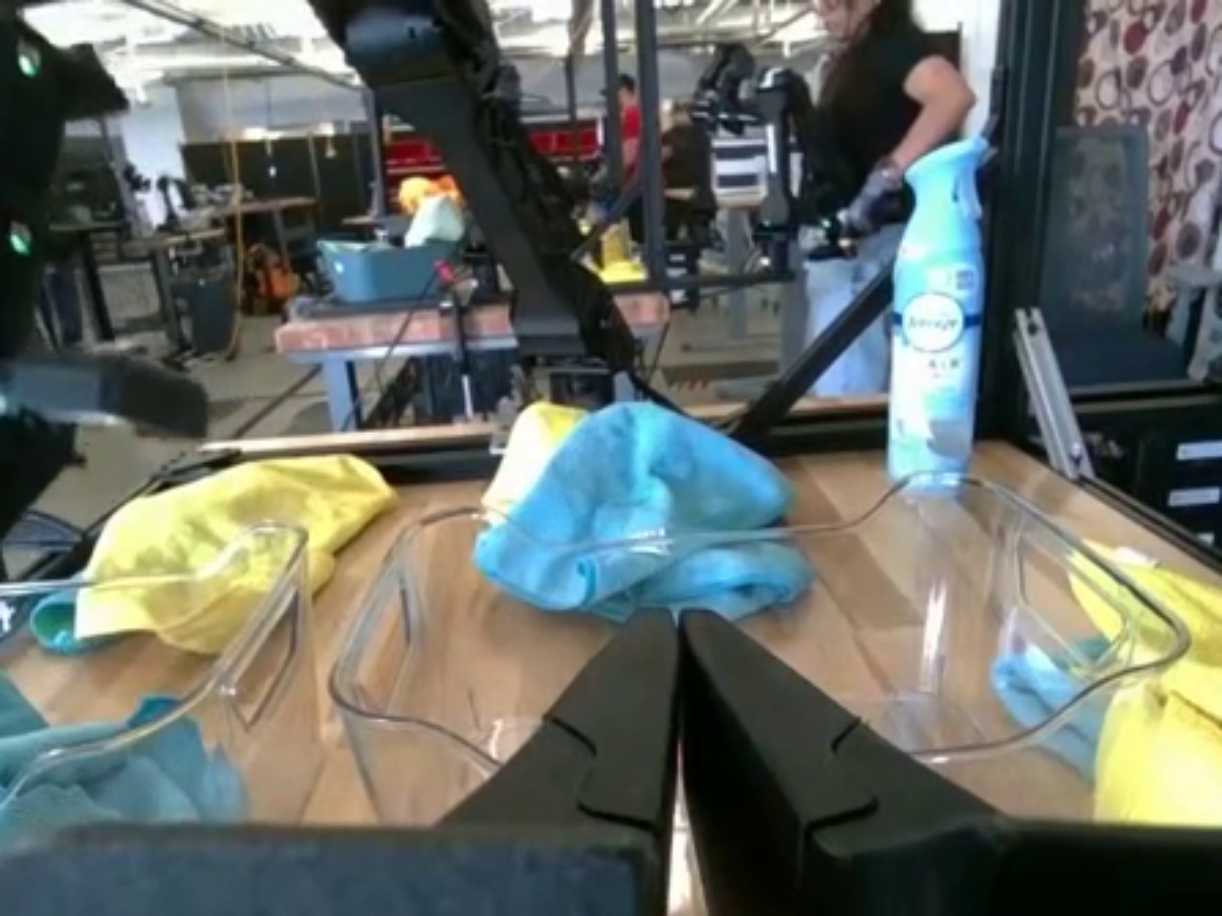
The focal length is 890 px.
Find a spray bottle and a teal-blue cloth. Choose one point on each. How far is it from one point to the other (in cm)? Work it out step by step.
Spray bottle: at (939, 269), depth ~ 59.7 cm
Teal-blue cloth: at (646, 477), depth ~ 57.1 cm
Gap across the image ~ 24.4 cm
Depth gap = 59.7 - 57.1 = 2.6 cm
Total distance = sqrt(gap across the image**2 + depth gap**2) = sqrt(24.4**2 + 2.6**2) = 24.5 cm
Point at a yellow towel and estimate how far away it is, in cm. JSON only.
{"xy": [173, 529], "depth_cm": 59.3}
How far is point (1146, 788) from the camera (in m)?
0.280
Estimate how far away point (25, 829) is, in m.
0.279
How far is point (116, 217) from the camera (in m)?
4.088
